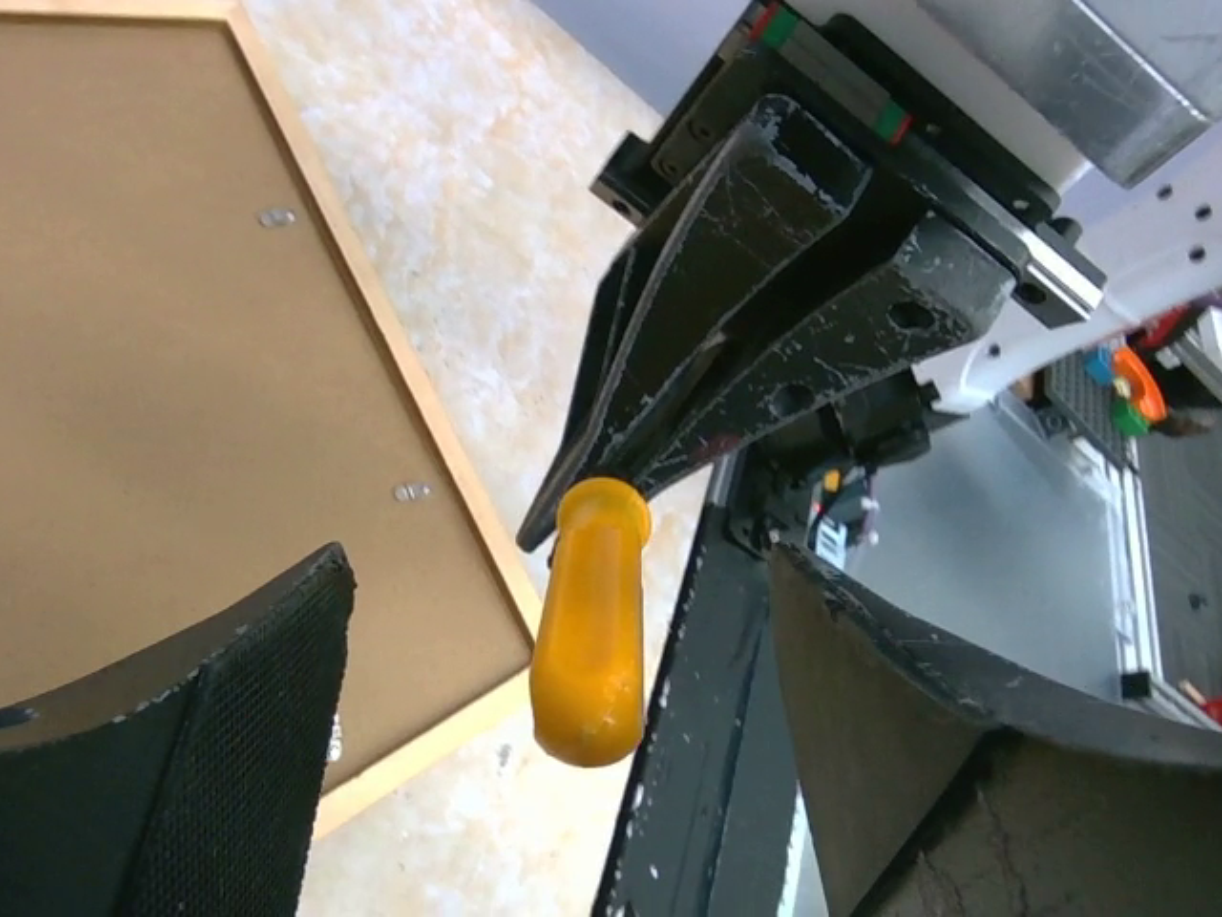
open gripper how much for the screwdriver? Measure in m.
approximately 0.015 m
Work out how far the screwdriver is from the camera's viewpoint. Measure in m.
approximately 0.113 m
